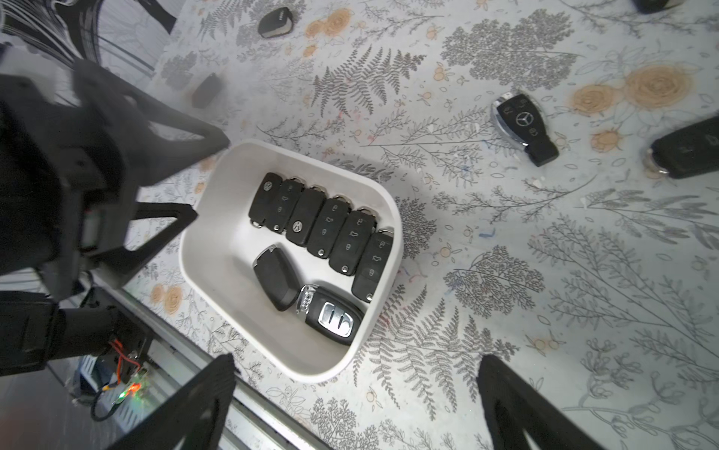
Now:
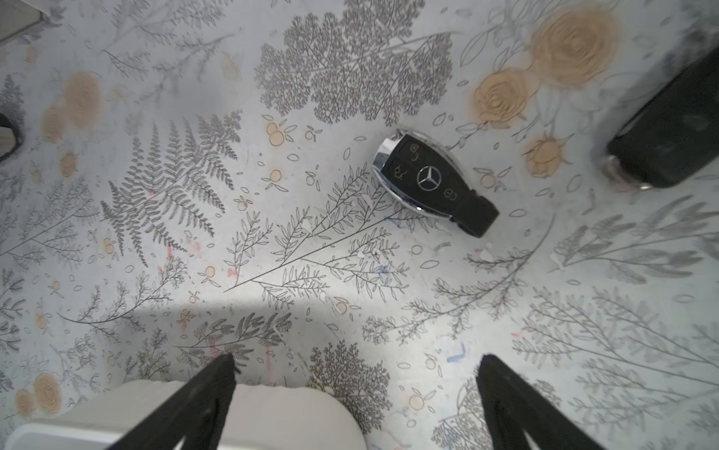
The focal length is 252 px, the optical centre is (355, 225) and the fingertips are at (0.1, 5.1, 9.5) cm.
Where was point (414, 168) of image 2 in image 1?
[518, 110]
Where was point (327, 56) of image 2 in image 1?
[493, 44]
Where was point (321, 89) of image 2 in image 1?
[480, 59]
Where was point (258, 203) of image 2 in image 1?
[408, 106]
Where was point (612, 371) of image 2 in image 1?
[590, 283]
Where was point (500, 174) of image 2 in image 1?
[570, 140]
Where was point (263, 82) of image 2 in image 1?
[447, 45]
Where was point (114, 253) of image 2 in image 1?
[307, 104]
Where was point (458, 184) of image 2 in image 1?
[541, 128]
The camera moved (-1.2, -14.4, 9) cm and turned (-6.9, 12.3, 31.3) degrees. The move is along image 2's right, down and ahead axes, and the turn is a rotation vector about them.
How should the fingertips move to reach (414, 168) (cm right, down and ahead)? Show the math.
Match in image 1: (518, 110)
Lens distortion: small
With the camera's turn undone = (518, 110) rotated by (6.9, -12.3, -31.3) degrees = (374, 28)
Shift in y = 28 - 168 = -140 px
Pixels from centre = 28 - 225 = -197 px
Depth = (focal length × move down - pixels from centre × move ahead) / shift = (252 × (-14.4) - (-197) × 9) / (-140) = (-3628.8 - (-1773)) / (-140) = -1855.8 / (-140) = 13.3 cm
Right of the camera ≈ 3.1 cm
Down from the camera ≈ -2.8 cm
From the fingertips = (right, down, depth) - fingertips = (3.1, -2.8, 13.3) - (0.1, 5.1, 9.5) = (3.0, -7.9, 3.8) cm
Between the fingers? no
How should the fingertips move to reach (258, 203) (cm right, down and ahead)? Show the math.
Match in image 1: (408, 106)
Lens distortion: small, but non-square pixels can throw off triangulation
Depth ≈ 18.3 cm
Right of the camera = (x - centre x) × depth / focal length = (258 - 355) × 18.3 / 252 = -7.0 cm
Down from the camera = (y - centre y) × depth / focal length = (203 - 225) × 18.3 / 252 = -1.6 cm
From the fingertips = (right, down, depth) - fingertips = (-7.0, -1.6, 18.3) - (0.1, 5.1, 9.5) = (-7.1, -6.7, 8.8) cm
Between the fingers? no
